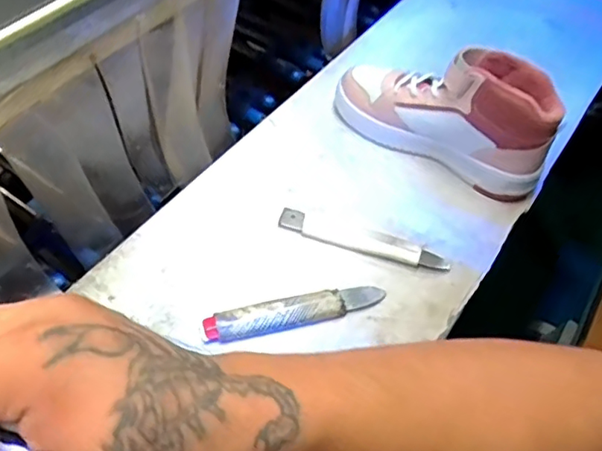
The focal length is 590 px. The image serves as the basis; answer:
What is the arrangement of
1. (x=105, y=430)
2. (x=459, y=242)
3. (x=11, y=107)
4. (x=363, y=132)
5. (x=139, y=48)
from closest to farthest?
1. (x=105, y=430)
2. (x=11, y=107)
3. (x=139, y=48)
4. (x=459, y=242)
5. (x=363, y=132)

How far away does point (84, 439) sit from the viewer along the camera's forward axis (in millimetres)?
188

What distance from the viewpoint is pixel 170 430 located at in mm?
206

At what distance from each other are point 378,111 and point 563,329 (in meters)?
0.834

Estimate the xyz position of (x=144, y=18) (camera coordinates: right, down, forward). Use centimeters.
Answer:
(-12.0, -15.8, 44.3)

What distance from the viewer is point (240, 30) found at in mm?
841

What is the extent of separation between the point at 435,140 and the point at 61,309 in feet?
1.589

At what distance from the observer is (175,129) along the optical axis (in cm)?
58.0

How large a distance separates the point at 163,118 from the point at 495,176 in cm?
33.9

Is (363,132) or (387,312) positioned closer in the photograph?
(387,312)

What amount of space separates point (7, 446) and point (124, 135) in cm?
37.1

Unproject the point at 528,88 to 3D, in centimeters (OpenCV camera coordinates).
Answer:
(20.6, -12.5, 54.2)

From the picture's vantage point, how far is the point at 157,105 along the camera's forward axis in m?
0.535

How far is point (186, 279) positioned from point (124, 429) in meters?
0.358

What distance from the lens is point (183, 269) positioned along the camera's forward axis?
55.7cm

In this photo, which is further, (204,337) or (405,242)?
(405,242)

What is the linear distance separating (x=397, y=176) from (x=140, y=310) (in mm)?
306

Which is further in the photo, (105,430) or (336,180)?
(336,180)

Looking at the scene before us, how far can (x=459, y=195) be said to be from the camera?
63.4 centimetres

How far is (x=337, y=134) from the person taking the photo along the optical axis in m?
0.680

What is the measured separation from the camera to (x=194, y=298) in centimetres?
53.2

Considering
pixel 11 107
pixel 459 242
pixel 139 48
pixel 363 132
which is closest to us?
pixel 11 107

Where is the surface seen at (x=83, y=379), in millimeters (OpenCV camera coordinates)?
(-72, 51, 192)
